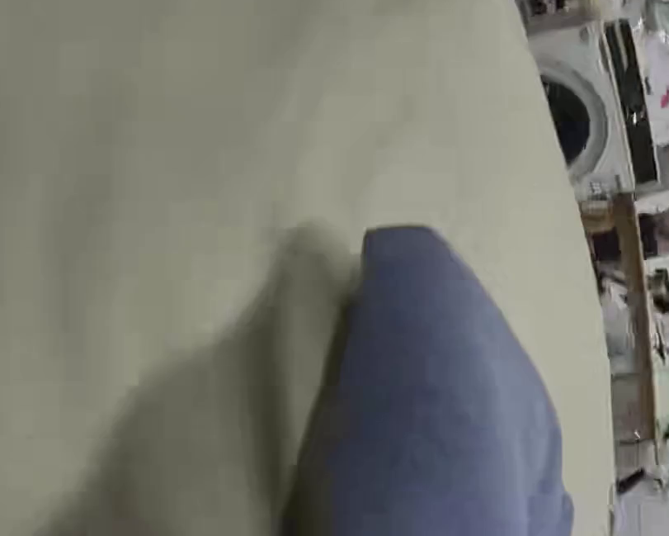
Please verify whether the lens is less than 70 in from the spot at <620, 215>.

Yes

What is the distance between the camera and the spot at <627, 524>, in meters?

3.778 m

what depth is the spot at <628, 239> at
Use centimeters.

146.1 cm

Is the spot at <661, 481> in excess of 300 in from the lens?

No

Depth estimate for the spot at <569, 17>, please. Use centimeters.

121.2 cm

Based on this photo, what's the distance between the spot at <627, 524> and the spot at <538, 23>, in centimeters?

496.8 cm

